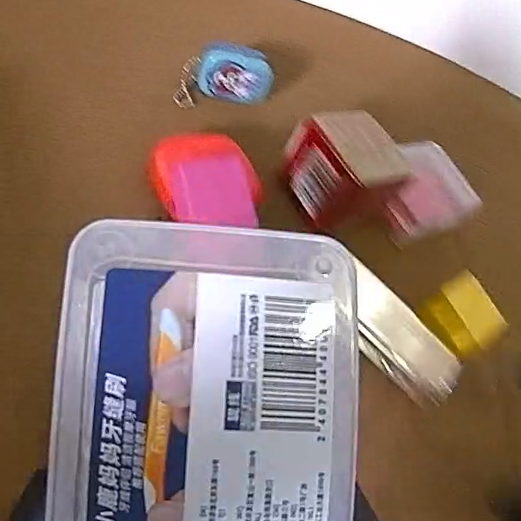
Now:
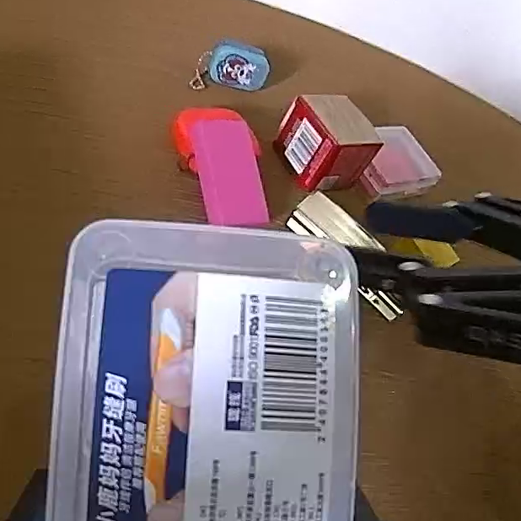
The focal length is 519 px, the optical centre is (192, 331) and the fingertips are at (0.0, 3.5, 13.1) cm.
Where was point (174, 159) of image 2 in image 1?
[157, 202]
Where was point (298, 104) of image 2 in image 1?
[307, 128]
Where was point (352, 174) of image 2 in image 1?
[375, 212]
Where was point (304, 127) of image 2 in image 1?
[316, 157]
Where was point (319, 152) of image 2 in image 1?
[335, 188]
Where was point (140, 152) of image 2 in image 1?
[112, 192]
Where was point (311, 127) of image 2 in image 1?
[324, 157]
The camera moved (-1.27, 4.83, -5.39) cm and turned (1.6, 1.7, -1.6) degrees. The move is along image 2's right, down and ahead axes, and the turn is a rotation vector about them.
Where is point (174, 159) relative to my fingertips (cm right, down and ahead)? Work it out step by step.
In image 1: (157, 202)
Lens distortion: too large to triangulate
Depth ≈ 31.0 cm
Right of the camera ≈ -1.1 cm
Down from the camera ≈ -10.7 cm
From the fingertips = (right, down, depth) − fingertips = (-1.1, -10.7, 31.0) − (0.0, 3.5, 13.1) = (-1.1, -14.2, 17.9) cm
Between the fingers? no
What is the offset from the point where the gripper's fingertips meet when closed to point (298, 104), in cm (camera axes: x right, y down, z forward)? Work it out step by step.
In image 1: (307, 128)
Lens distortion: too large to triangulate
Depth ≈ 30.7 cm
Right of the camera ≈ 6.8 cm
Down from the camera ≈ -14.7 cm
From the fingertips = (right, down, depth) − fingertips = (6.8, -14.7, 30.7) − (0.0, 3.5, 13.1) = (6.8, -18.2, 17.6) cm
Between the fingers? no
